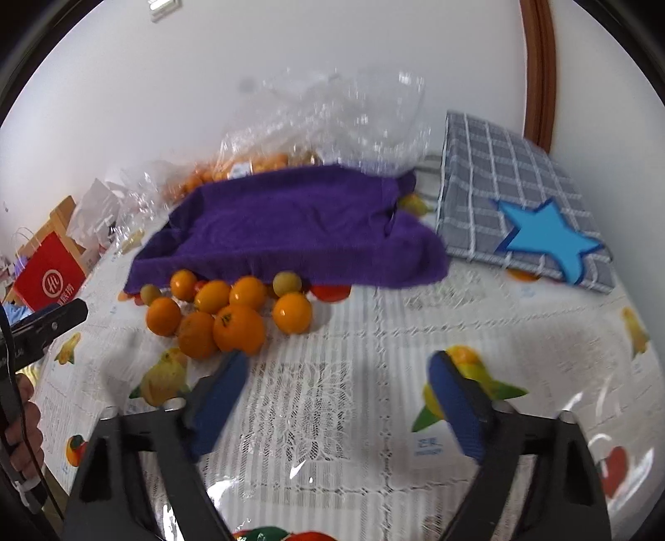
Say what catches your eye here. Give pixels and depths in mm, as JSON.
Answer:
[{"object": "blue star", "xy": [524, 208], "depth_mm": 253}]

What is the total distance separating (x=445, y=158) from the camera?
33.2 cm

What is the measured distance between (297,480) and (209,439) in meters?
0.093

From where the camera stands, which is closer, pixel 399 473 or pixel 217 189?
pixel 399 473

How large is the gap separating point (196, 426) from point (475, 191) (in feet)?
1.171

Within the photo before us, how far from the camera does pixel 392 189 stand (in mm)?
283

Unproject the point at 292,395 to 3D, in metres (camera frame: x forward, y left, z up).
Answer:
(0.168, 0.032, -0.079)

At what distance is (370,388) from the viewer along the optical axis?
0.165 metres

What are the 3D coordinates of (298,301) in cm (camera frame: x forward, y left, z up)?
(19.8, 3.0, -1.5)

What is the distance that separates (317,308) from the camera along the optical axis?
22.1 centimetres

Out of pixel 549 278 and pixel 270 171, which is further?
pixel 270 171

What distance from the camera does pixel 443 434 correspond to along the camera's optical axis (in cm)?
13.2

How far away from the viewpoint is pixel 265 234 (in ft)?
0.991

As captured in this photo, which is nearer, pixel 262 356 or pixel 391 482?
pixel 391 482

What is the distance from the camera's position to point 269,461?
0.133 meters

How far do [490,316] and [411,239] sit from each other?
0.095 meters

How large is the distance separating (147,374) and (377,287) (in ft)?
0.777

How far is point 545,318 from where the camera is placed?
0.174 meters
